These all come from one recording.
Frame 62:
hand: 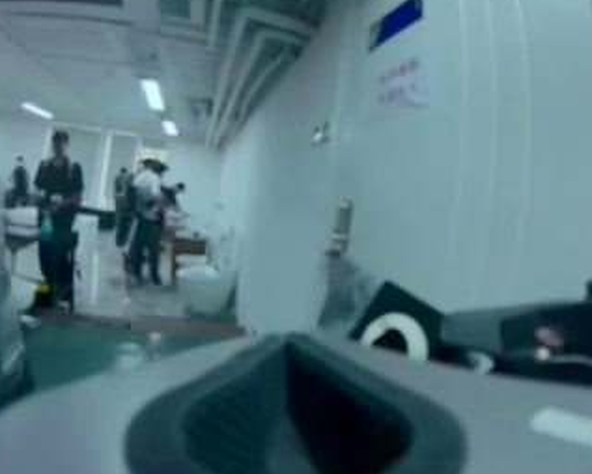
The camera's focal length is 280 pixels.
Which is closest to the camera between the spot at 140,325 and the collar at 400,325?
the collar at 400,325
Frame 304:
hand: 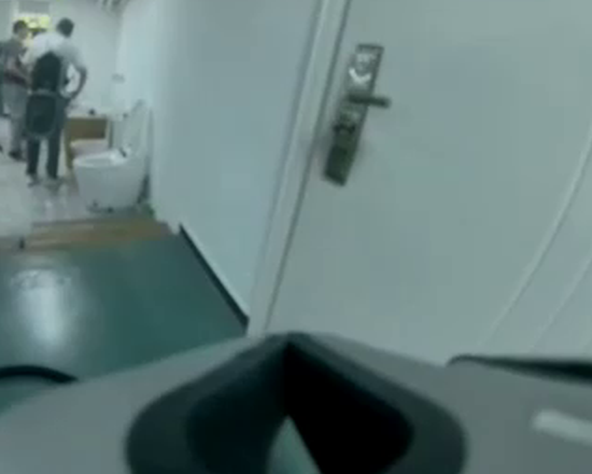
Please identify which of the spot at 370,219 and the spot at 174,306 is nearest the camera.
the spot at 370,219
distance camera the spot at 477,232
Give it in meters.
0.47 m
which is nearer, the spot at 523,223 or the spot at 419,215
the spot at 523,223
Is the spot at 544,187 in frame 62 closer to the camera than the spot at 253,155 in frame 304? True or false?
true
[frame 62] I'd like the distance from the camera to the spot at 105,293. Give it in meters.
2.73 m
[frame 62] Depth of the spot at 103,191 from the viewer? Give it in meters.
3.89 m
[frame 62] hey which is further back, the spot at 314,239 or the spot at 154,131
the spot at 154,131
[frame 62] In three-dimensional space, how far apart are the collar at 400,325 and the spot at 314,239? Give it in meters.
1.08 m
